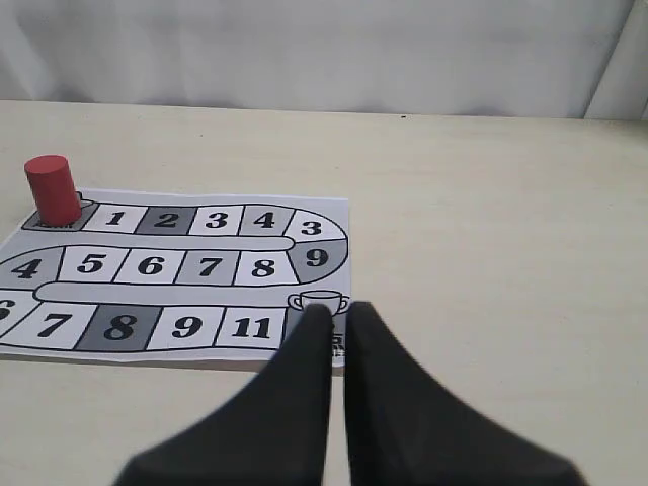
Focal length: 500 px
Operator: the board @ <182, 265> further than 900 mm from cam
[1] Yes [2] No
Robot: [2]
Operator: I'm trying to figure out if pixel <259, 286> or pixel <135, 446> is closer to the camera. Which?
[1] pixel <135, 446> [2] pixel <259, 286>
Robot: [1]
Operator: How far into the scene is pixel <610, 169>, counting from the camera?
[1] 158 mm [2] 601 mm [3] 247 mm [4] 385 mm
Robot: [2]
Operator: Of pixel <413, 420> and pixel <438, 335>, which has the smaller depth?
[1] pixel <438, 335> [2] pixel <413, 420>
Robot: [2]
Operator: From where the camera sits, does pixel <93, 361> lie nearer than pixel <624, 171>?
[1] No [2] Yes
Robot: [2]
